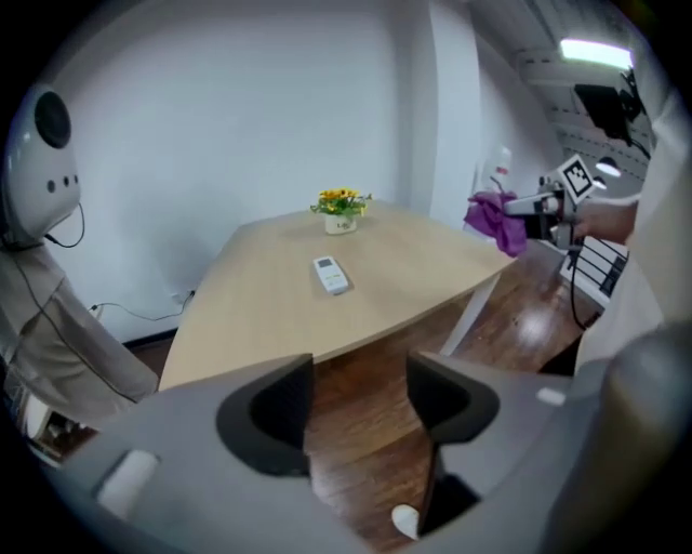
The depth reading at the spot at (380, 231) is 24.3 inches.
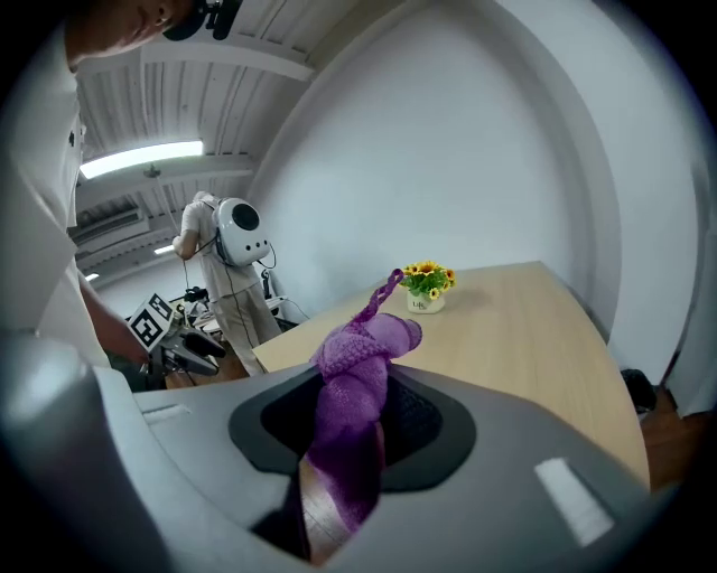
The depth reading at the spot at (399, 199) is 37.8 inches.
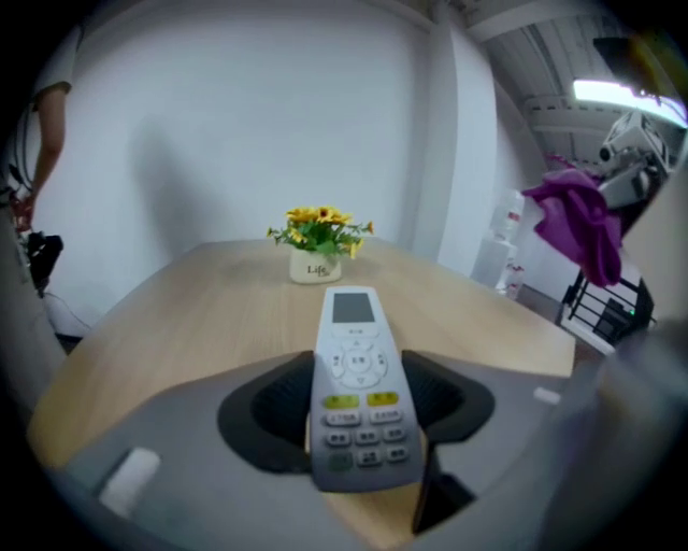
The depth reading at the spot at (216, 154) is 20.0 inches.
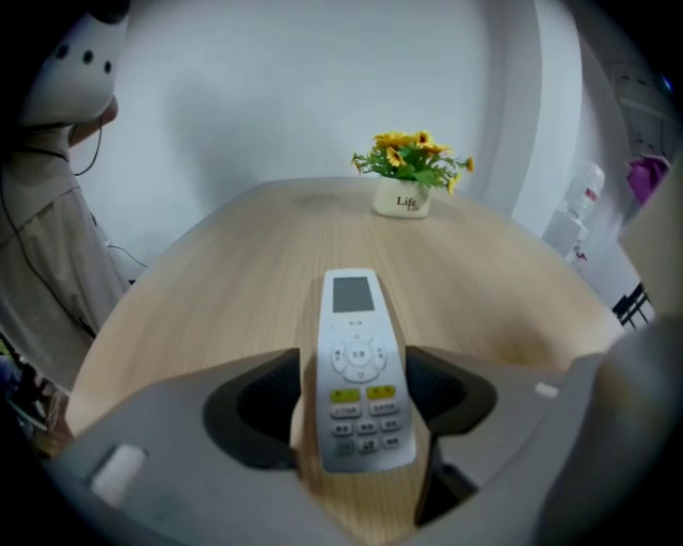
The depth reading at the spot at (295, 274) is 6.7 inches.
